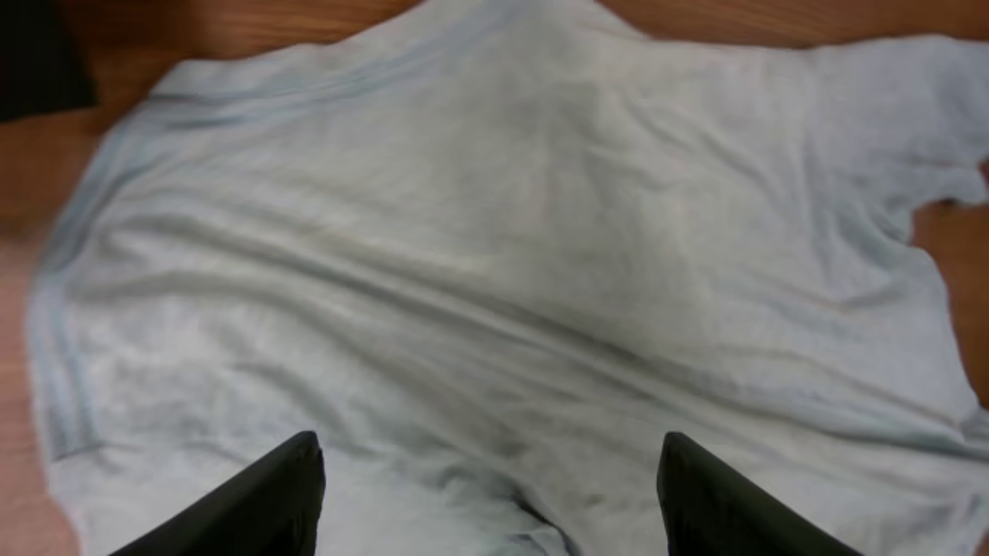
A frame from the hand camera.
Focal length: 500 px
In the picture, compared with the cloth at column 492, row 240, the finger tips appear lower.
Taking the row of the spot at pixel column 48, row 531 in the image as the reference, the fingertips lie above it.
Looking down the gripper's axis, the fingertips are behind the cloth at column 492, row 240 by 13.3 cm.
